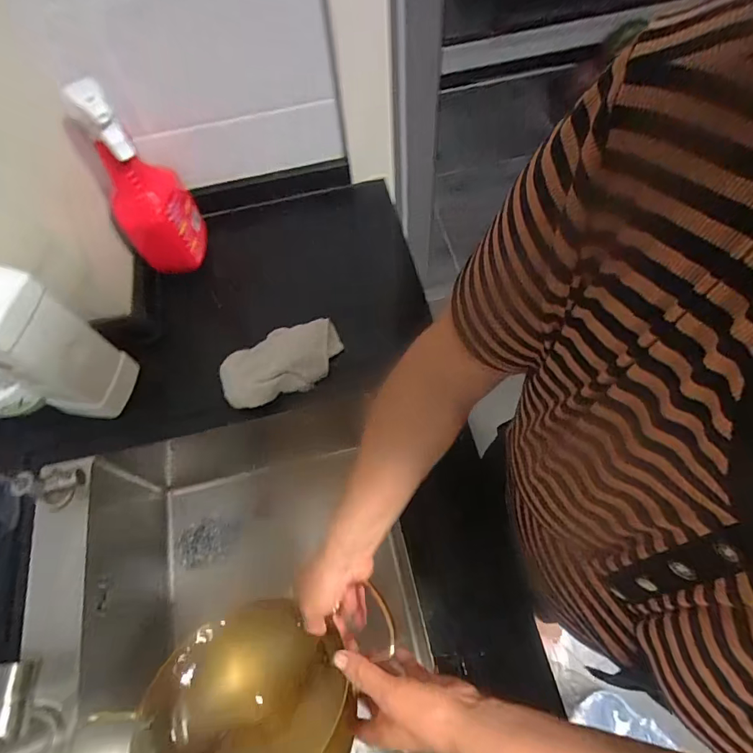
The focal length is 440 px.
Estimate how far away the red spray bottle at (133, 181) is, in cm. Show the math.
Edge pixels: (64, 85), (197, 268)
Real span: about 28.1 cm
Apparent span = sqrt((197 - 64)^2 + (268 - 85)^2) = 226 px
Distance from the camera = focal length * real span / apparent span = 440 * 28.1 / 226 = 54.7 cm
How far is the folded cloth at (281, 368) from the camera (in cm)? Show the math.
Edge pixels: (220, 384), (342, 342)
Real span: about 16.5 cm
Apparent span = sqrt((342 - 220)^2 + (384 - 342)^2) = 129 px
Distance from the camera = focal length * real span / apparent span = 440 * 16.5 / 129 = 56.3 cm
